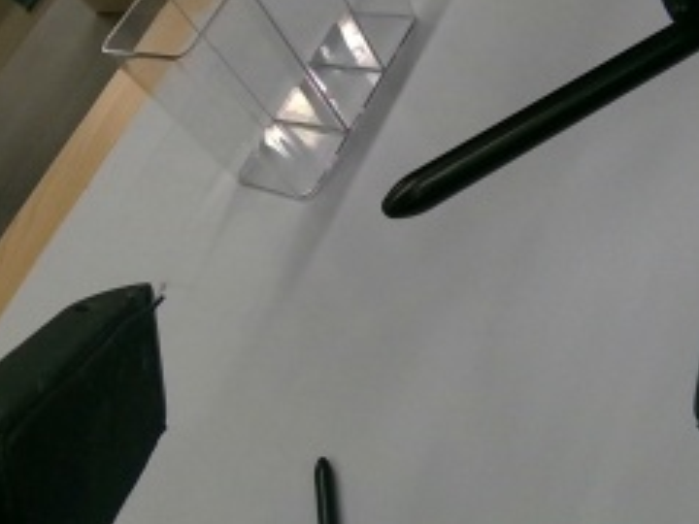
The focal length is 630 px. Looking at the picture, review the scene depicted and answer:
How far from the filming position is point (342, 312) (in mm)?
279

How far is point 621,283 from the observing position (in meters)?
0.228

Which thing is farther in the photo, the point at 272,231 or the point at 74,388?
the point at 272,231

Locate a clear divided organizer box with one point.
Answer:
(286,71)

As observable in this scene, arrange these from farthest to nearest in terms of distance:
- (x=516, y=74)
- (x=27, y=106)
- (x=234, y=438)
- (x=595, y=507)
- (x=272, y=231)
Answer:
(x=27, y=106) → (x=272, y=231) → (x=516, y=74) → (x=234, y=438) → (x=595, y=507)

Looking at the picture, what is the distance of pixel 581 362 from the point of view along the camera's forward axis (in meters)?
0.221

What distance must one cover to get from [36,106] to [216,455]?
1894 mm

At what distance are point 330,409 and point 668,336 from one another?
0.131 m

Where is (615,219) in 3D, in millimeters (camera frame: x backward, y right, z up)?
(-242, 103, 16)

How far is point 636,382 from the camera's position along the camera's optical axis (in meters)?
0.210

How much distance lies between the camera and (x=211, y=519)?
0.849ft

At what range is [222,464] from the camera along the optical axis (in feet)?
0.882

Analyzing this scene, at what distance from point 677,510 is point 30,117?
6.606 feet

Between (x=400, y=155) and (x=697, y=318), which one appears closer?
(x=697, y=318)

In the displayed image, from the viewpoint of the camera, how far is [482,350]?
0.790ft

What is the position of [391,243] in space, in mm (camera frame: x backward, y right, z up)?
(-285, 19, 8)

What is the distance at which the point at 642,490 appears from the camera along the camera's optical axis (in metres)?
0.193

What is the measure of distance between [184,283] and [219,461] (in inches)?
4.01
